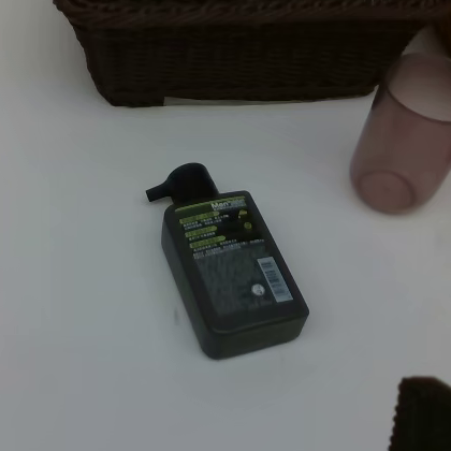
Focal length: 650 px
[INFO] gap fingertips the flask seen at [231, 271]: 274 mm
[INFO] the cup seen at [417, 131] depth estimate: 410 mm
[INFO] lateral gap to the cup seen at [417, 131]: 152 mm right
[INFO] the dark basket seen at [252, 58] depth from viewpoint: 496 mm
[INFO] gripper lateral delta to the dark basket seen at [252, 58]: 61 mm right
